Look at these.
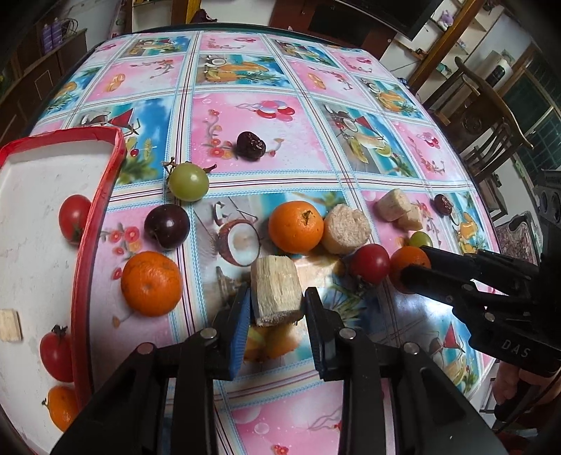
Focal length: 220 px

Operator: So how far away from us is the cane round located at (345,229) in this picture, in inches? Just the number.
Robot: 5.4
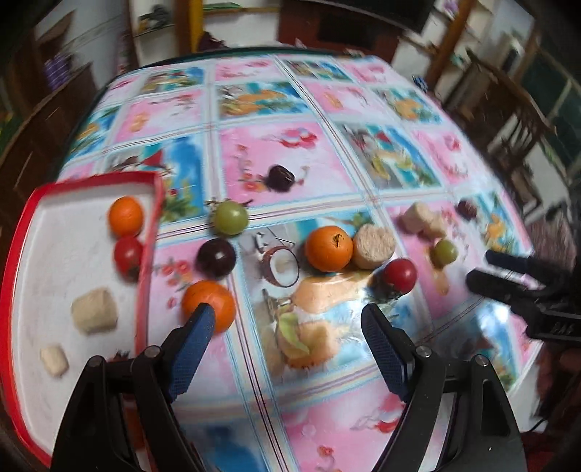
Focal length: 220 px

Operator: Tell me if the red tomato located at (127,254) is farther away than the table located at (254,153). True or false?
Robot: False.
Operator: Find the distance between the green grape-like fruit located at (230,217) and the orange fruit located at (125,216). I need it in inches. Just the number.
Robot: 3.4
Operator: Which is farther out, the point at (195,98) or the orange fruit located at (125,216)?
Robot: point at (195,98)
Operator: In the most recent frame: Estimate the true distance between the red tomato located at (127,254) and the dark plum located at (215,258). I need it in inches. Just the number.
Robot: 2.6
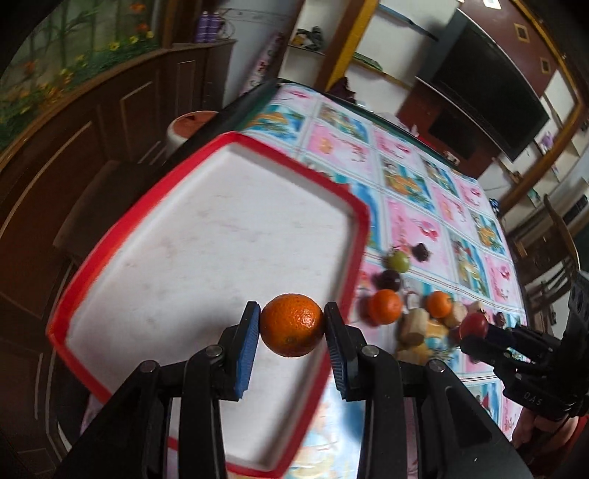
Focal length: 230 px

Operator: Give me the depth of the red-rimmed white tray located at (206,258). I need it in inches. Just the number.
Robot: 7.4
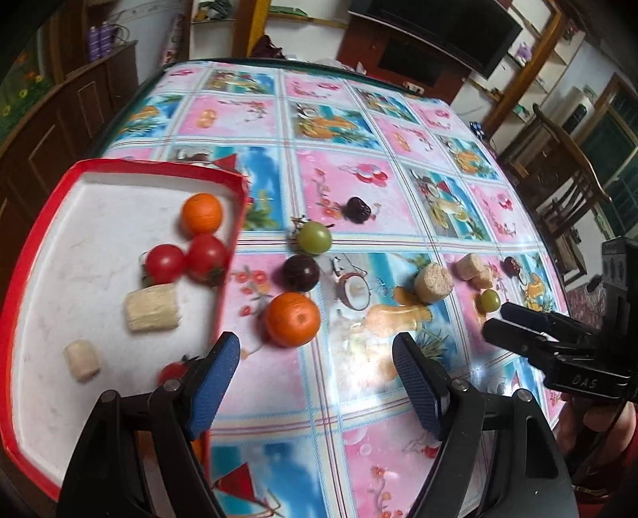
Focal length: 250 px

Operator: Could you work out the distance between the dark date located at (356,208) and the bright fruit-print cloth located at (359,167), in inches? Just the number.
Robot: 3.3
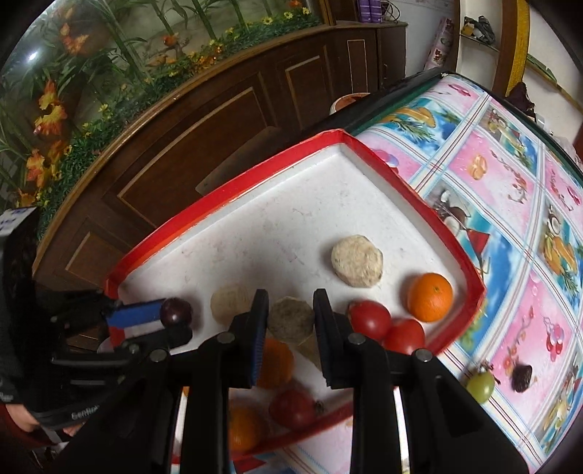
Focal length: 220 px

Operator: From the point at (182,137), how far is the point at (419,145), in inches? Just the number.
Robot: 30.4
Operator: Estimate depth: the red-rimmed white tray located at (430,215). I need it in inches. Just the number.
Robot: 5.8
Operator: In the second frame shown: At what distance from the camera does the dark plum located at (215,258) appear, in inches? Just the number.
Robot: 5.7
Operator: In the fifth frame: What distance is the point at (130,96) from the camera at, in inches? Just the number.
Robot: 19.8
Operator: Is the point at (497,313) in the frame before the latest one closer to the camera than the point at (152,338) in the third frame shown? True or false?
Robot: False.
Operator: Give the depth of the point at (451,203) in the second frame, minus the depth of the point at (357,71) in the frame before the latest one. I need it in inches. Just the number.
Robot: -30.5
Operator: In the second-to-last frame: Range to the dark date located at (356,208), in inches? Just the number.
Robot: 8.9
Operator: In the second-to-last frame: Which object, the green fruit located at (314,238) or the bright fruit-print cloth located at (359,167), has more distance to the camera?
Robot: bright fruit-print cloth
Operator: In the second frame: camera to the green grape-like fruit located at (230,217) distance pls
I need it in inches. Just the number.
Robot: 6.3
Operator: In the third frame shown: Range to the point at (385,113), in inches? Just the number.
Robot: 52.1
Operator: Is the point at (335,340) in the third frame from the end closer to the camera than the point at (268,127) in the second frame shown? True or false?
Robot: True.
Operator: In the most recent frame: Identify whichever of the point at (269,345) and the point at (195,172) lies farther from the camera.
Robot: point at (195,172)
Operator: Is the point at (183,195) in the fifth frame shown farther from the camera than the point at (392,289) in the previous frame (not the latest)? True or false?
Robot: True.
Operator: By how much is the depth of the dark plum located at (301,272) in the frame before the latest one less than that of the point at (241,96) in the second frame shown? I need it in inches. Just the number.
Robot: 4.1
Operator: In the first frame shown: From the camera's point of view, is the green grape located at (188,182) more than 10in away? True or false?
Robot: False.
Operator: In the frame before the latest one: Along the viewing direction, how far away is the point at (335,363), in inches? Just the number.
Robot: 6.6
